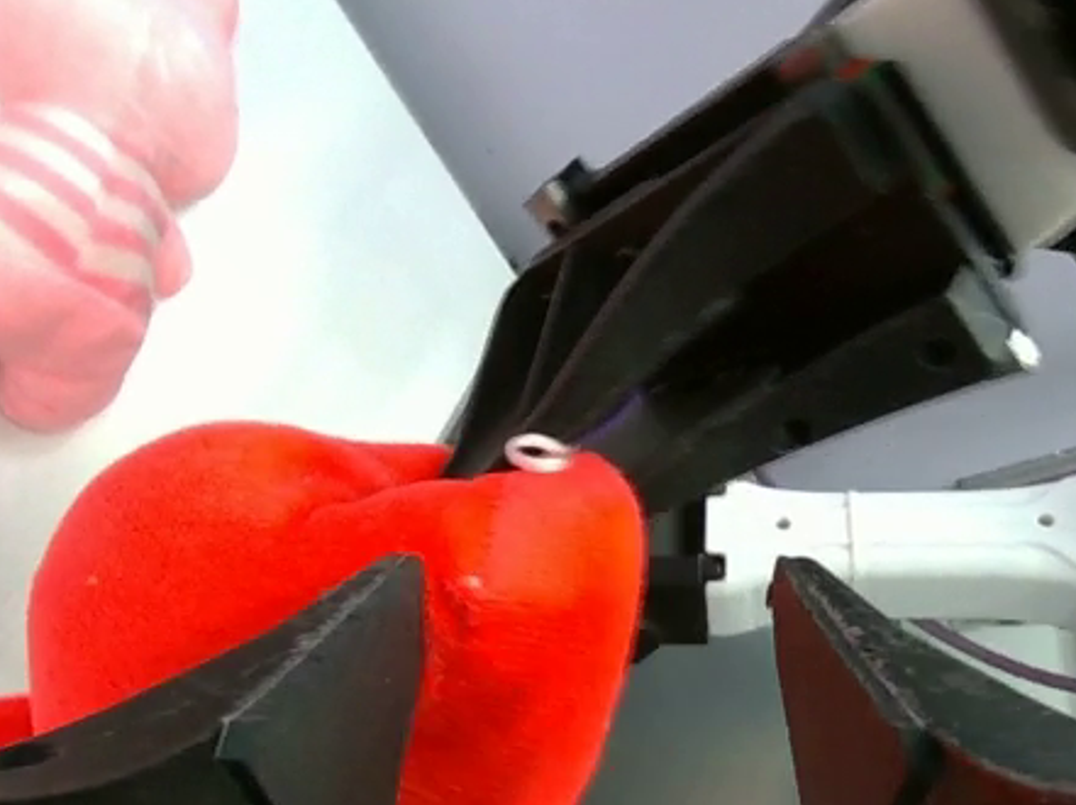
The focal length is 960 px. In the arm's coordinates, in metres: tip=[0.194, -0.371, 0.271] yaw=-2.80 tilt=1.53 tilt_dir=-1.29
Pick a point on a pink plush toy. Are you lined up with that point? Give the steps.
Pink plush toy: pixel (57, 64)
Spot straight below the gripper: left of the picture
Error right in the picture ≈ -0.061 m (as if seen from straight overhead; perspective puts the point's pixel right of the landing spot)
Error up in the picture ≈ 0.220 m
Picture right, in the arm's axes = (cos(yaw), sin(yaw)) = (cos(-2.80), sin(-2.80)) = (-0.942, -0.335)
Picture up, in the arm's axes = (-sin(yaw), cos(yaw)) = (0.335, -0.942)
Move = error right * picture right + error up * picture up = -0.061 * (-0.942, -0.335) + 0.220 * (0.335, -0.942) = (0.131, -0.187) m
New position = tip + move = (0.194, -0.371) + (0.131, -0.187) = (0.325, -0.558) m
Distance to move = sqrt(0.131^2 + (-0.187)^2) = 0.228 m
Lined up (within 0.02 m)? 0.228 >= 0.02, so no
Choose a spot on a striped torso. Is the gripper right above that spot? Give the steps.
Striped torso: pixel (30, 179)
Spot straight below the gripper: left of the picture
Error right in the picture ≈ -0.052 m (as if seen from straight overhead; perspective puts the point's pixel right of the landing spot)
Error up in the picture ≈ 0.171 m
Picture right, in the arm's axes = (cos(yaw), sin(yaw)) = (cos(-2.80), sin(-2.80)) = (-0.942, -0.335)
Picture up, in the arm's axes = (-sin(yaw), cos(yaw)) = (0.335, -0.942)
Move = error right * picture right + error up * picture up = -0.052 * (-0.942, -0.335) + 0.171 * (0.335, -0.942) = (0.106, -0.144) m
New position = tip + move = (0.194, -0.371) + (0.106, -0.144) = (0.300, -0.515) m
Distance to move = sqrt(0.106^2 + (-0.144)^2) = 0.179 m
Lined up (within 0.02 m)? 0.179 >= 0.02, so no
